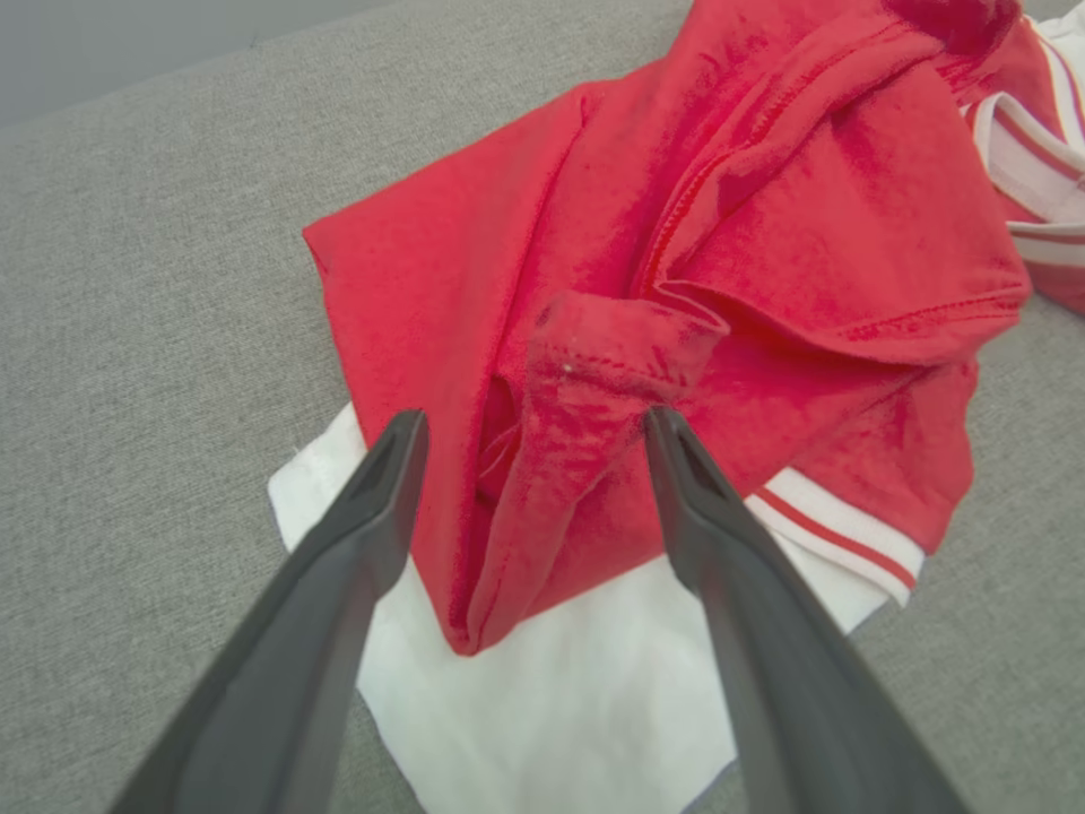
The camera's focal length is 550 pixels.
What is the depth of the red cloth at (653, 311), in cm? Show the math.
Physical size ≈ 19.7 cm
Endpoints: (346, 375), (1009, 238)
Size in pixels = √((1009 − 346)² + (375 − 238)²) = 677 px
Depth = focal length × physical size / size in pixels = 550 × 19.7 / 677 = 16.0 cm
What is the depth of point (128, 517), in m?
0.161
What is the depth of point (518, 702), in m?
0.139
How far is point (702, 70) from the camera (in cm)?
16.5
